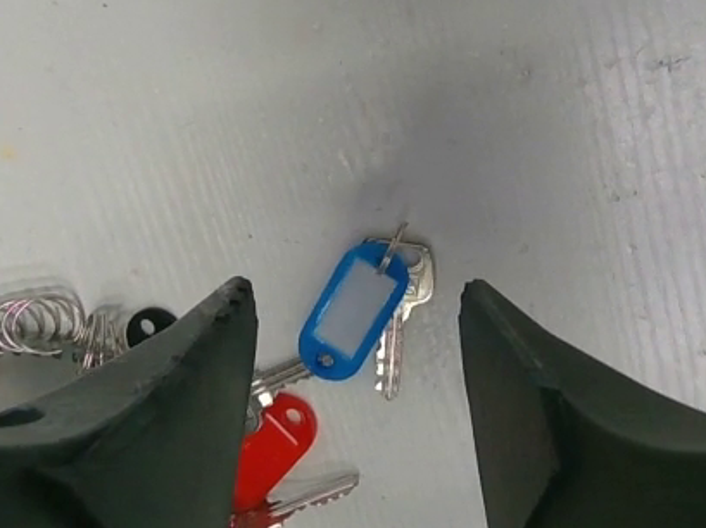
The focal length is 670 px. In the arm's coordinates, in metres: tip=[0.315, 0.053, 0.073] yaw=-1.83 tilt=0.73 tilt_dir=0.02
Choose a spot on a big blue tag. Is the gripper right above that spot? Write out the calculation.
Big blue tag: pixel (359, 297)
Where the gripper would land: (403, 240)
Gap right in the picture ≈ -0.014 m
Gap up in the picture ≈ -0.019 m
Picture right, in the arm's axes = (cos(yaw), sin(yaw)) = (cos(-1.83), sin(-1.83)) = (-0.256, -0.967)
Picture up, in the arm's axes = (-sin(yaw), cos(yaw)) = (0.967, -0.256)
Move = gap right × picture right + gap up × picture up = -0.014 × (-0.256, -0.967) + (-0.019) × (0.967, -0.256) = (-0.015, 0.018) m
Target = tip + move = (0.315, 0.053) + (-0.015, 0.018) = (0.300, 0.071) m
Distance to move = √((-0.015)² + 0.018²) = 0.023 m
Lined up (within 0.02 m)? 0.023 ≥ 0.02, so no
